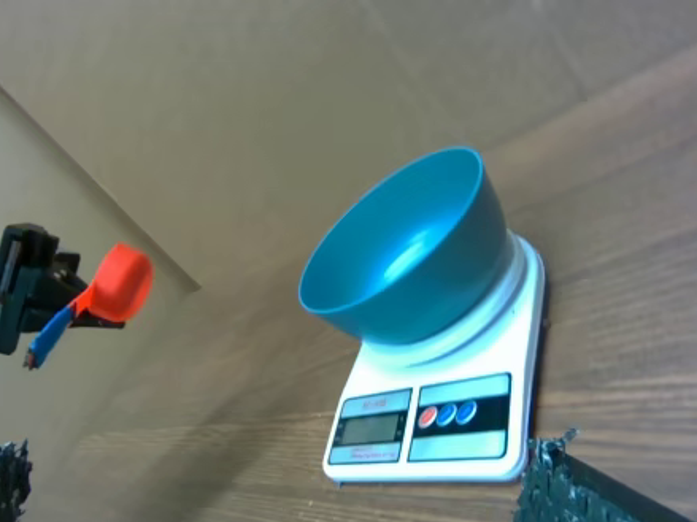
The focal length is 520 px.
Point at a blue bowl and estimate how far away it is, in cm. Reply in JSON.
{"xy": [372, 254], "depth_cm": 45.7}
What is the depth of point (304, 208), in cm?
79.8
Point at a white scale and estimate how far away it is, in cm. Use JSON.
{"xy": [432, 414], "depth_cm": 33.2}
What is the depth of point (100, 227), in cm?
101.1
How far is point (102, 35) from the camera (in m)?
0.743
